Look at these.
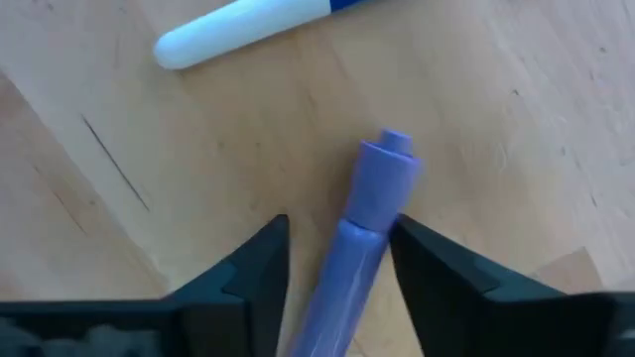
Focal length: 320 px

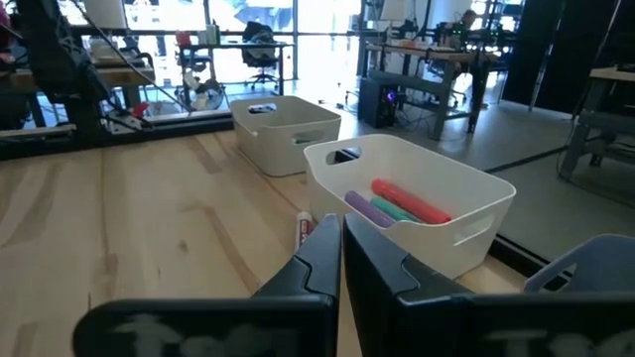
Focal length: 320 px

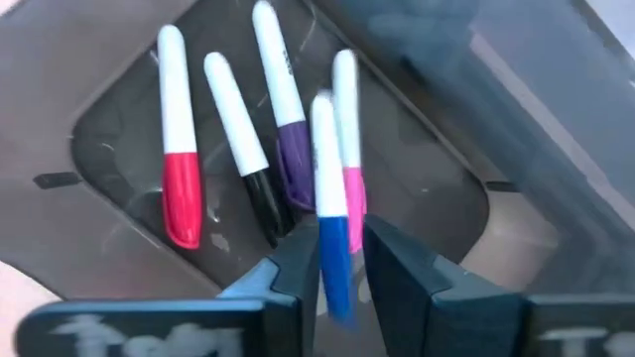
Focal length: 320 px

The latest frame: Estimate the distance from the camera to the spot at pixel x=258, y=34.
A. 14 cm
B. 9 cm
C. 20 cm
A. 14 cm
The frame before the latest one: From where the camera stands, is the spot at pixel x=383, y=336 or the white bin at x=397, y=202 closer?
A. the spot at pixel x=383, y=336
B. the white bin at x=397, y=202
A. the spot at pixel x=383, y=336
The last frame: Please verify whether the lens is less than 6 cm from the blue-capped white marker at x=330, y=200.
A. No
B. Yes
A. No
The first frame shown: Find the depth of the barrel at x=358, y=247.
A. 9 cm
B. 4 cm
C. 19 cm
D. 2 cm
A. 9 cm
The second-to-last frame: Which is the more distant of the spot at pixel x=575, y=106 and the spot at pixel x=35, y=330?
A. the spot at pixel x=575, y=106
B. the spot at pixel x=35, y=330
A. the spot at pixel x=575, y=106
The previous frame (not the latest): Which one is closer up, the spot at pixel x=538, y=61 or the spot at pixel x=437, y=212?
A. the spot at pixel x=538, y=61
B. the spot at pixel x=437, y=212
B. the spot at pixel x=437, y=212
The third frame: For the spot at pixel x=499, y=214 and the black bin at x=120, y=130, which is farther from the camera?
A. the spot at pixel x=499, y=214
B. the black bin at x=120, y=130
A. the spot at pixel x=499, y=214
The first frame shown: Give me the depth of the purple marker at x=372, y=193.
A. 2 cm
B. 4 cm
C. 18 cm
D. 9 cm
D. 9 cm
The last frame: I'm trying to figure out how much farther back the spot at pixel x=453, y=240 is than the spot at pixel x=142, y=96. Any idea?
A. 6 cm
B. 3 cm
B. 3 cm
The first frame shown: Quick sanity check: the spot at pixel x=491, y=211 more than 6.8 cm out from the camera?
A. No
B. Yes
B. Yes
